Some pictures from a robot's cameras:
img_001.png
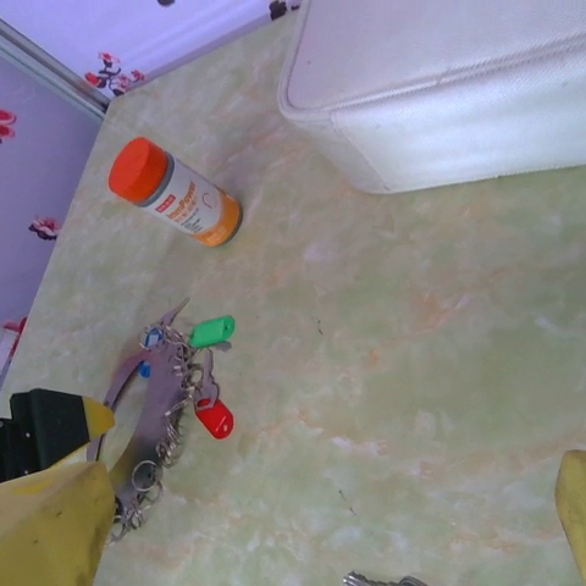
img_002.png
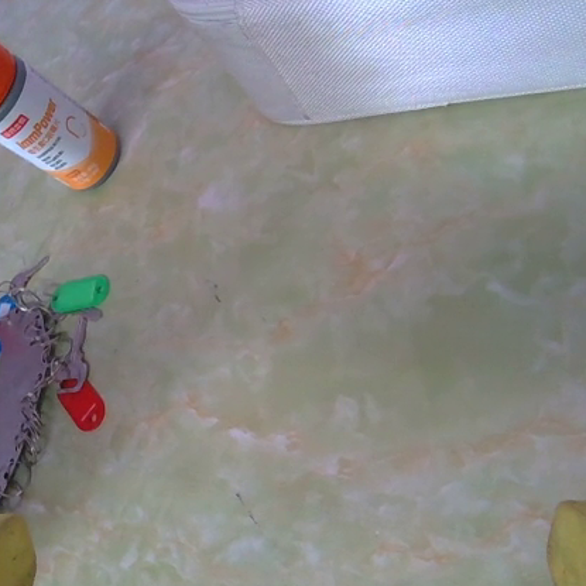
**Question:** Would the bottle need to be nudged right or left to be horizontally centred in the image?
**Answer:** right

